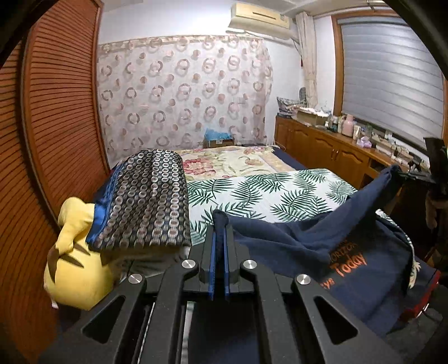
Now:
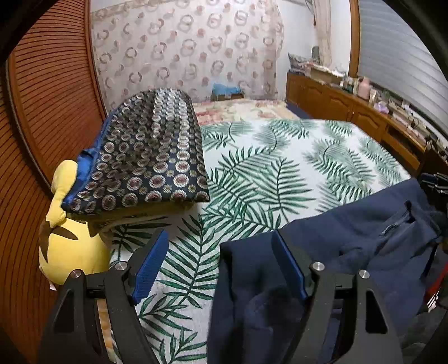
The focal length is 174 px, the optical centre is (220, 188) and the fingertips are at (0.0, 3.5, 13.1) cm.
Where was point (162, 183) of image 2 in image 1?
[160, 234]
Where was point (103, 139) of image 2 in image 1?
[113, 193]
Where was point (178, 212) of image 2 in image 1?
[170, 252]
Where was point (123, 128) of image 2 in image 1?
[128, 185]
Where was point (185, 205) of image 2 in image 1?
[175, 249]
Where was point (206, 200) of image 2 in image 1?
[189, 245]
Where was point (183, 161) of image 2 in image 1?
[174, 219]
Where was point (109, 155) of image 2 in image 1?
[119, 206]
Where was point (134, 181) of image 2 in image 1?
[141, 231]
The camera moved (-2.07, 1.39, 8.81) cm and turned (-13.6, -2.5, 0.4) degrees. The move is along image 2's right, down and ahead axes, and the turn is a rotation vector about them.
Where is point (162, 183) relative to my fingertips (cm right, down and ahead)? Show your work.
In image 1: (160, 234)
Lens distortion: small
Without the rotation = (160, 234) rotated by (13.6, 2.5, -0.4) degrees = (170, 192)
Parallax in y = 192 - 183 = 9 px, too small to triangulate
Estimated depth ≈ 15.9 cm
Right of the camera ≈ -5.5 cm
Down from the camera ≈ -0.5 cm
From the fingertips = (right, down, depth) - fingertips = (-5.5, -0.5, 15.9) - (0.0, 3.5, 13.1) = (-5.5, -4.0, 2.8) cm
If I closed now, would that point be between the fingertips? no
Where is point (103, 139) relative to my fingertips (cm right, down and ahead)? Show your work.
In image 1: (113, 193)
Lens distortion: too large to triangulate
Estimated depth ≈ 21.7 cm
Right of the camera ≈ -18.2 cm
Down from the camera ≈ -7.6 cm
From the fingertips = (right, down, depth) - fingertips = (-18.2, -7.6, 21.7) - (0.0, 3.5, 13.1) = (-18.2, -11.1, 8.6) cm
If I closed now, would that point be between the fingertips? no
